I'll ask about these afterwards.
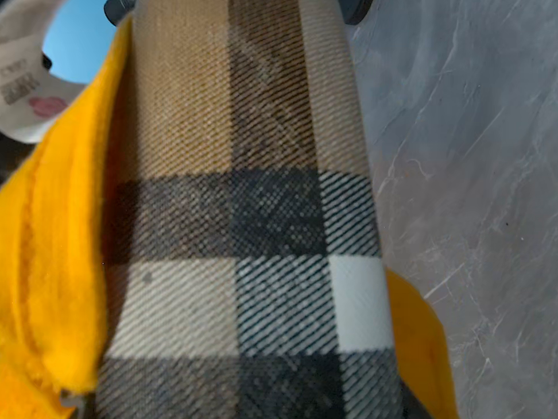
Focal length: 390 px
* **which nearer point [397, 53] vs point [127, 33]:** Point [127, 33].
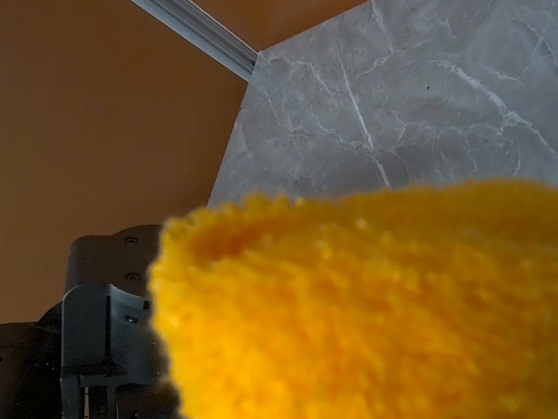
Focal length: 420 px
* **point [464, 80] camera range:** 40.2 cm.
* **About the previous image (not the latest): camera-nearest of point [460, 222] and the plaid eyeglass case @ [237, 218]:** The plaid eyeglass case @ [237, 218].
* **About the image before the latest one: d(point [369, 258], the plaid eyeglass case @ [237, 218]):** 2.5 cm.
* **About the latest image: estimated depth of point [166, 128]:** 82.8 cm.
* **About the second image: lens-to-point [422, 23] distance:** 48.6 cm.
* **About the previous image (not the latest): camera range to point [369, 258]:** 7.3 cm.
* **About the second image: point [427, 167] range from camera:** 40.2 cm.
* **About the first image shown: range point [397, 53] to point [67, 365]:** 44.2 cm.
